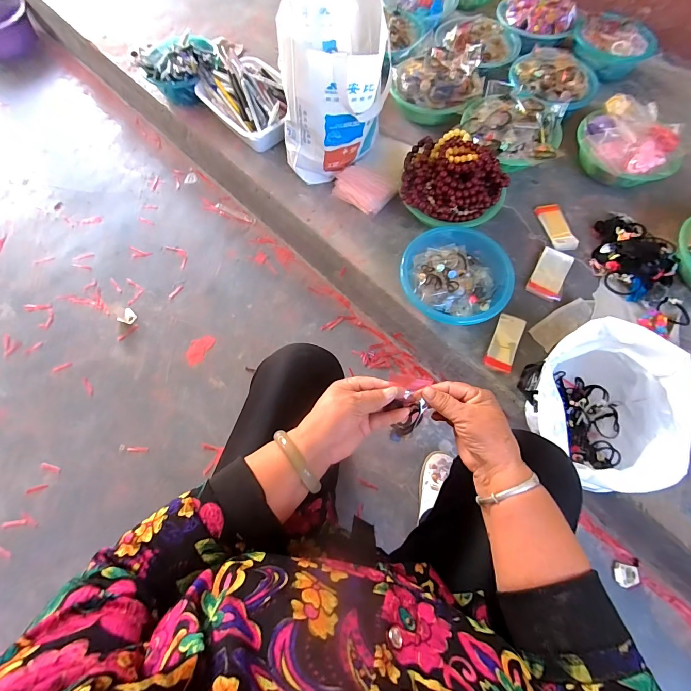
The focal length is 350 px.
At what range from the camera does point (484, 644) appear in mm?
250

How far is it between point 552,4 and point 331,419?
1426 mm

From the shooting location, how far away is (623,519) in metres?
0.690

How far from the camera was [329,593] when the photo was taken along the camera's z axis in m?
0.255

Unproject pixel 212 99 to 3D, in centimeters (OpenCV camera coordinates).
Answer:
(-34.8, -64.3, 91.6)

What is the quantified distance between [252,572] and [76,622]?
0.118 meters

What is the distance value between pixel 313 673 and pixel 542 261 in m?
0.860

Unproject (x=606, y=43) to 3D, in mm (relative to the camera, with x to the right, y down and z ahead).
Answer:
(749, -868, 1017)

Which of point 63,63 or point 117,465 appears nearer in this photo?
point 117,465

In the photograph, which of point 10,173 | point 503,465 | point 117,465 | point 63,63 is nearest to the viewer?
point 503,465

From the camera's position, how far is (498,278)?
0.741 m

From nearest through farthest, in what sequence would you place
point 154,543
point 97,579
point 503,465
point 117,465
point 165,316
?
point 97,579 → point 154,543 → point 503,465 → point 117,465 → point 165,316

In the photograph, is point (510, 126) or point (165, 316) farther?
point (165, 316)

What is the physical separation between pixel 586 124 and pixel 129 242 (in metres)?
1.309

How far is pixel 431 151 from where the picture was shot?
780 mm

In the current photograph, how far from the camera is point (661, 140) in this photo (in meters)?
0.840

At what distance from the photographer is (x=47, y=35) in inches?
53.99

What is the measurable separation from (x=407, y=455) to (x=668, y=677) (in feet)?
2.157

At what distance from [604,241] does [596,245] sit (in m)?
0.019

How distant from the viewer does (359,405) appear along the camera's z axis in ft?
1.236

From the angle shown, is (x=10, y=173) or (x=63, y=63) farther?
(x=63, y=63)

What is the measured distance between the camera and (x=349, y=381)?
0.405m

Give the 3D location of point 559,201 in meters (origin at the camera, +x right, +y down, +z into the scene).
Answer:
(0.535, -0.360, 0.883)
